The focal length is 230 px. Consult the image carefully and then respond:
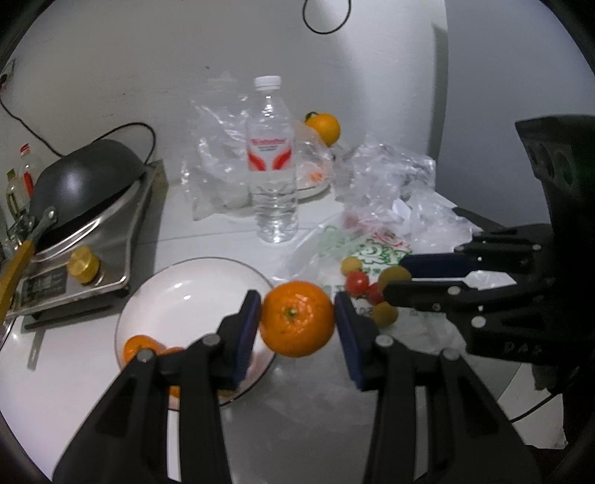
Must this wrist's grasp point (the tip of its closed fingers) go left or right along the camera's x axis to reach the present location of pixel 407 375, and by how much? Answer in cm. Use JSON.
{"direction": "right", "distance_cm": 3.6}

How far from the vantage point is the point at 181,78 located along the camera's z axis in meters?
0.40

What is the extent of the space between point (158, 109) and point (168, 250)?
0.39 meters

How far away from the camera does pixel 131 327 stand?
0.596ft

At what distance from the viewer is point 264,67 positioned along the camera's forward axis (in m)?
0.47

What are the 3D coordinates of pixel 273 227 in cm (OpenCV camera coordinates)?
(-3.2, -1.8, 31.9)

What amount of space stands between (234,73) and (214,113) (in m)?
0.29

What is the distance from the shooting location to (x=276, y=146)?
0.825 ft

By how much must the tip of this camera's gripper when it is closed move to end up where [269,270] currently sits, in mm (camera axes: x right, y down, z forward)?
(-33, 3, 158)

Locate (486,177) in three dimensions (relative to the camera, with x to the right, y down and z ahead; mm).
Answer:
(527, -175, 444)

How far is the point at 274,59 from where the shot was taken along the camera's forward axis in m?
0.46

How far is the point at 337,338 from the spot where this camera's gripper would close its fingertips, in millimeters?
104

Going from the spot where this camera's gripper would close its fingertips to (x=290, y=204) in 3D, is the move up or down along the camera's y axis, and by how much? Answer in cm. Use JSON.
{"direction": "up", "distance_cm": 8.4}

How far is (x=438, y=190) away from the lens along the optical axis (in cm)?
61.2

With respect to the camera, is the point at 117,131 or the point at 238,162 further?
the point at 117,131

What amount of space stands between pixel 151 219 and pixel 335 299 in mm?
430

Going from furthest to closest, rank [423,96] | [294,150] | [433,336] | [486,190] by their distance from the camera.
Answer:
[423,96], [486,190], [294,150], [433,336]

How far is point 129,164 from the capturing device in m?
0.33

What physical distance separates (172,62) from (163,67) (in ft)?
0.08

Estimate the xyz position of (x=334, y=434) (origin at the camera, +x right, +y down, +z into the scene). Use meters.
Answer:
(0.031, 0.153, 0.130)

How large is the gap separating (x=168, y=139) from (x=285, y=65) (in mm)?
366

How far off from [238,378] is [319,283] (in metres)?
0.20

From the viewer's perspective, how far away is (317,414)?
14.4 cm

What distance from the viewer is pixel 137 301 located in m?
0.20

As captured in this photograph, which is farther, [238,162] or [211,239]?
[211,239]

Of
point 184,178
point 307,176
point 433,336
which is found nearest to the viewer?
point 433,336
